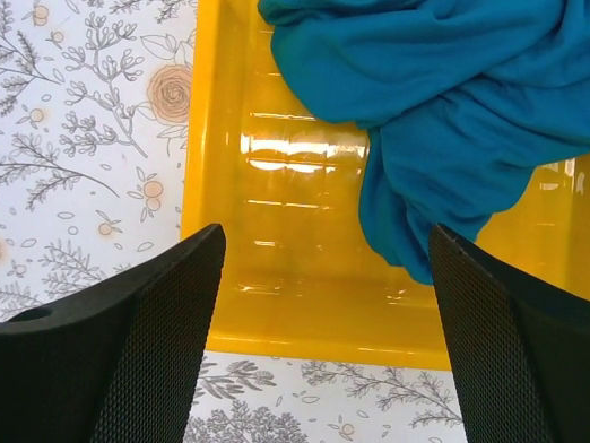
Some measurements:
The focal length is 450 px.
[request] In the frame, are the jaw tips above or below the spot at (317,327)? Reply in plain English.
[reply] The jaw tips appear above the spot at (317,327) in the frame.
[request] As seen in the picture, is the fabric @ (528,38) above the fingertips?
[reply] Yes.
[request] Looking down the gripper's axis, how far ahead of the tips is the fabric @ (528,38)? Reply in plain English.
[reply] Projected onto the approach axis, the distance from the fingertips to the fabric comes to 10.2 cm.
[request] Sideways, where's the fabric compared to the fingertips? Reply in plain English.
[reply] To be in line with the fabric, the fingertips should slide 9.5 cm to the right.
